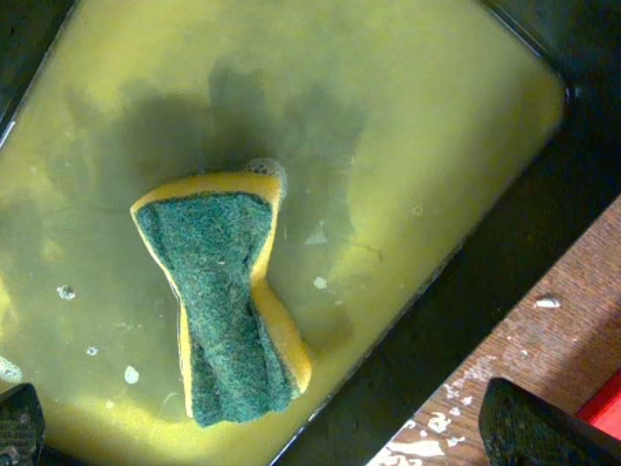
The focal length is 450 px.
Input: How far is the black tray near (613, 57) from the end of the gripper fingers in inches? Use a full sentence.
Output: The black tray near (613, 57) is located 6.1 inches from the end effector's fingertips.
Input: Tell the distance of the fingers tips to the green sponge near (204, 219). Answer in inches. Use a full sentence.
Output: The green sponge near (204, 219) sits 2.7 inches from the gripper's fingertips.
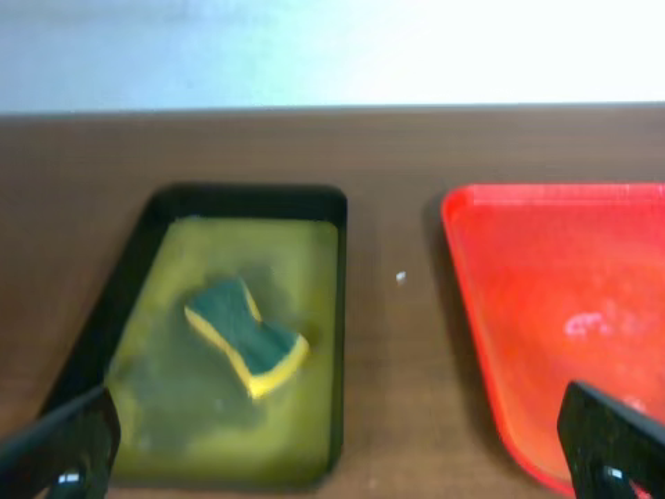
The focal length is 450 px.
Input: How far is the black tray near (315, 203) from the end of the gripper fingers in inches? Use a full sentence.
Output: The black tray near (315, 203) is located 13.9 inches from the end effector's fingertips.
Input: Tell the distance of the fingers tips to the yellow-green sponge near (265, 348). Answer in inches. Use a full sentence.
Output: The yellow-green sponge near (265, 348) sits 9.0 inches from the gripper's fingertips.
